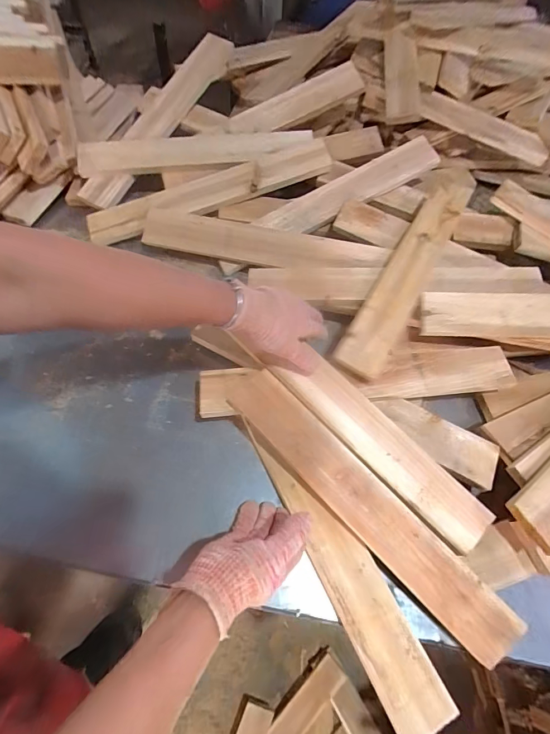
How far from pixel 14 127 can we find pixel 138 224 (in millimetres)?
286

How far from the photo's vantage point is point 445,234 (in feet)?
2.050

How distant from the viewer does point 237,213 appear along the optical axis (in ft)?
2.374

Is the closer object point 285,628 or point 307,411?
point 307,411

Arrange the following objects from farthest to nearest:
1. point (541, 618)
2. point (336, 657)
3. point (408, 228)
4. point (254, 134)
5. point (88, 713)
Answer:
1. point (336, 657)
2. point (254, 134)
3. point (408, 228)
4. point (541, 618)
5. point (88, 713)

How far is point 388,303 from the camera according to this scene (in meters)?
0.554

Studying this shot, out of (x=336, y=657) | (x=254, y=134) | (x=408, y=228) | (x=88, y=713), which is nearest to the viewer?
(x=88, y=713)

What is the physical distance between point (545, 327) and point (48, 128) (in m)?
1.001

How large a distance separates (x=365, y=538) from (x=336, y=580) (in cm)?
6.3

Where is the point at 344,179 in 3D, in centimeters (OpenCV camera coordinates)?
(14.0, -37.8, 71.0)

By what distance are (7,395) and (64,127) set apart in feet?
1.953

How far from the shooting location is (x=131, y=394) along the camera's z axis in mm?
561

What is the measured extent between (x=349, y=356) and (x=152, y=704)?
1.378ft

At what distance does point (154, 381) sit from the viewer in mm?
573

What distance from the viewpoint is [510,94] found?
0.793 metres

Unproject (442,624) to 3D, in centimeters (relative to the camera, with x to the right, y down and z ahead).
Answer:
(20.0, 30.8, 41.9)

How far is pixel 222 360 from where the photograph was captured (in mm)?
597

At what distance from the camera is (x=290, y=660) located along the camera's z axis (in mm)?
1003

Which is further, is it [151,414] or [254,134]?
[254,134]

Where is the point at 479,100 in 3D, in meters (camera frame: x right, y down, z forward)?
(0.473, -0.615, 0.810)

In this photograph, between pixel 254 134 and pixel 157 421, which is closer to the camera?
pixel 157 421

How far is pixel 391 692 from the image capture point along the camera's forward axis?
0.383 m

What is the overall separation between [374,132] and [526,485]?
77.8 centimetres
